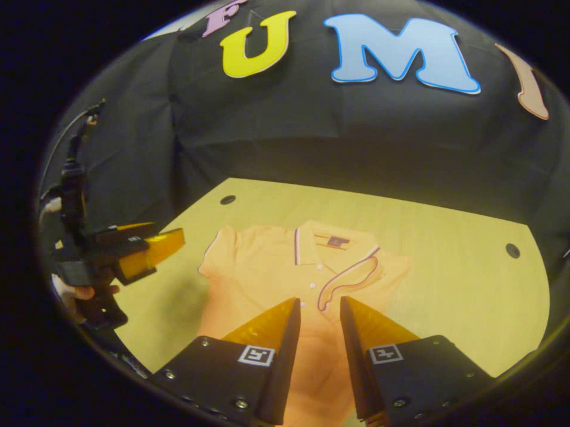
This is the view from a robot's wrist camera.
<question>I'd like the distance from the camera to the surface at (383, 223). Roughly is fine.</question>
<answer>40 cm</answer>
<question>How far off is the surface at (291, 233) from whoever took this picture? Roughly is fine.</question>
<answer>42 cm</answer>
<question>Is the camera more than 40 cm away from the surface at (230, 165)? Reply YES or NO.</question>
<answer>YES</answer>
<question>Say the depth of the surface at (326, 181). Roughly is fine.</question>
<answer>57 cm</answer>
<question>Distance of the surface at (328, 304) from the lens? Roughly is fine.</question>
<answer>25 cm</answer>
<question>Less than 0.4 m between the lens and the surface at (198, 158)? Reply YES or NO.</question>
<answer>NO</answer>
